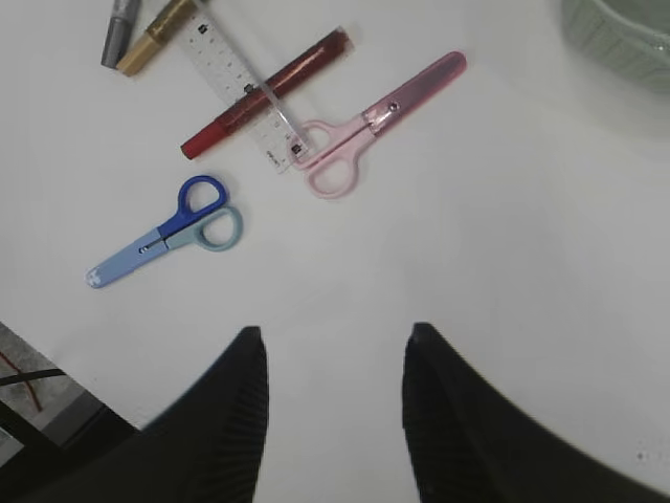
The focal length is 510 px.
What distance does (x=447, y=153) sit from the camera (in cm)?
31.6

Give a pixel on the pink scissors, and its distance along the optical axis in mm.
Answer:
(366, 131), 323 mm

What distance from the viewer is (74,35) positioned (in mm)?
370

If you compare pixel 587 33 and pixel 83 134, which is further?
pixel 83 134

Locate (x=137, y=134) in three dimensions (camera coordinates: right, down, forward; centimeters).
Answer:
(-14.0, -6.8, 36.2)

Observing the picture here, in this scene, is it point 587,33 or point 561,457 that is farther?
point 587,33

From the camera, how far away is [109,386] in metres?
0.38

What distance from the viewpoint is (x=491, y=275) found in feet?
1.03

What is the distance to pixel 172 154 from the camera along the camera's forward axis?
1.172ft

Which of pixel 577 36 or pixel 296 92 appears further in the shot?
pixel 296 92

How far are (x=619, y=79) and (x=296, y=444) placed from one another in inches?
11.86

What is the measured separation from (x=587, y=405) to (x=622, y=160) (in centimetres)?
14.4

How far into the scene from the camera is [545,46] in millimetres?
303

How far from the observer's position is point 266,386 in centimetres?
11.5

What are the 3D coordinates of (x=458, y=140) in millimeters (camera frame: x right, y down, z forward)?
(74, -56, 315)

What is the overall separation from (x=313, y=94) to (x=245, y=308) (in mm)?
150

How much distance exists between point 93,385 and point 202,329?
3.86 inches

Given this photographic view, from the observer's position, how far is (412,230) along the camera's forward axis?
1.059 feet
